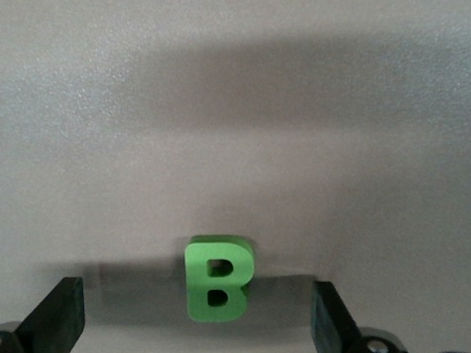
Question: Measure the width of the small green letter located at 220,261 from the image.
Answer: 0.023 metres

